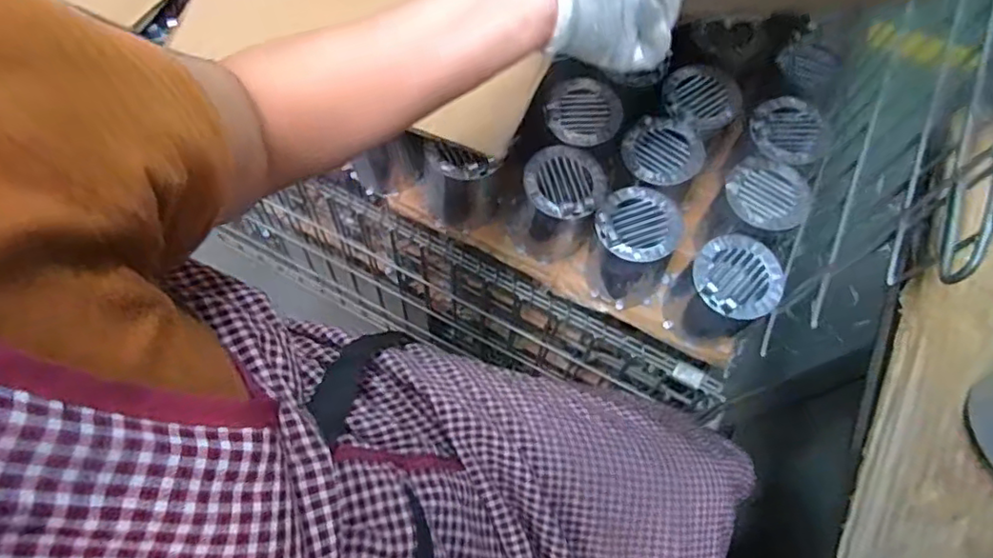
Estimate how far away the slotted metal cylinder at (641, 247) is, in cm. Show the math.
Endpoints: (633, 185), (633, 306)
Real size: about 13.3 cm
Apparent size = 306 - 185 = 121 px
Focal length: about 590 px
Distance = focal length * real size / apparent size = 590 * 13.3 / 121 = 64.9 cm
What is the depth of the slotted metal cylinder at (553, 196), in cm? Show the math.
Endpoints: (558, 144), (558, 260)
Real size: about 13.2 cm
Apparent size = 260 - 144 = 116 px
Distance = focal length * real size / apparent size = 590 * 13.2 / 116 = 67.1 cm
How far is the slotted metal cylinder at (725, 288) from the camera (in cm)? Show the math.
Endpoints: (762, 242), (688, 341)
Real size: about 13.3 cm
Apparent size = sqrt((762 - 688)^2 + (341 - 242)^2) = 124 px
Distance = focal length * real size / apparent size = 590 * 13.3 / 124 = 63.3 cm
